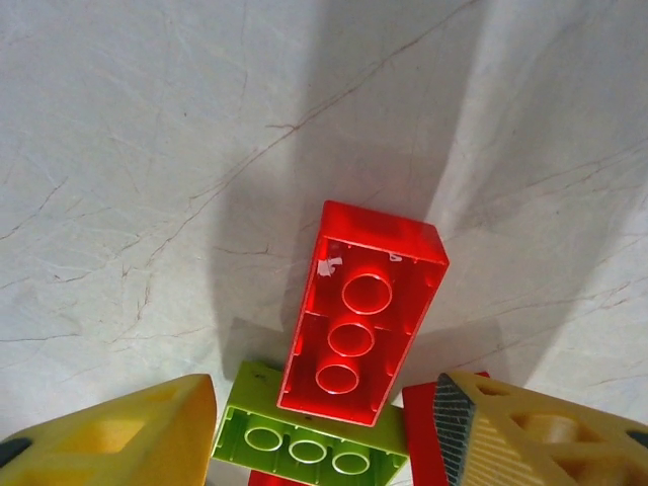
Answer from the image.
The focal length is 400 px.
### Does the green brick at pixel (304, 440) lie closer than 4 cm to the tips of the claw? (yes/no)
No

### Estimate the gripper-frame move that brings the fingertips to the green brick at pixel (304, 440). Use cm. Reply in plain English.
Measured from the fingertips in the tool frame, the green brick at pixel (304, 440) lies 0.7 cm to the left, 4.6 cm down and 2.3 cm forward.

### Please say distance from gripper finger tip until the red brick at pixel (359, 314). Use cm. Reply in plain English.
Around 2.2 cm to the red brick at pixel (359, 314).

